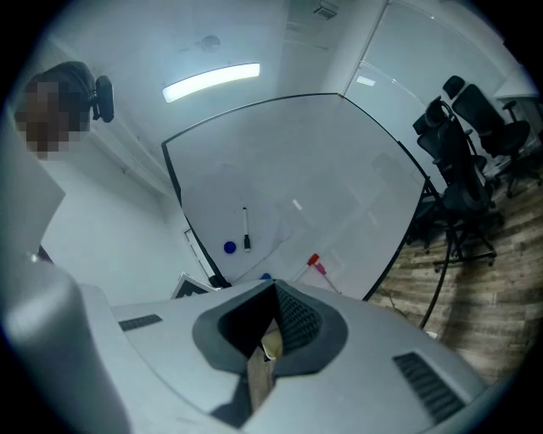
Query: I'd like to know the distance between the surface at <248, 112> and the surface at <286, 150>. Answer in a sentence.
Result: The surface at <248, 112> and the surface at <286, 150> are 0.304 metres apart.
Query: Depth reading at the surface at <253, 256>? Answer in a sentence.
Result: From the lens, the surface at <253, 256> is about 0.307 metres away.
Query: camera to the surface at <237, 164> distance pls
Answer in a sentence.
Result: The distance between the lens and the surface at <237, 164> is 0.386 metres.
Query: Would you say the surface at <286, 150> sits under 0.8 metres away from the camera? Answer yes or no.
Result: yes
Query: depth of the surface at <277, 188>
Answer in a sentence.
Result: The surface at <277, 188> appears at a camera distance of 0.373 metres.
Query: What distance separates the surface at <248, 112> from the camera? Answer in a sentence.
Result: Measured from the camera, the surface at <248, 112> is 0.494 metres away.
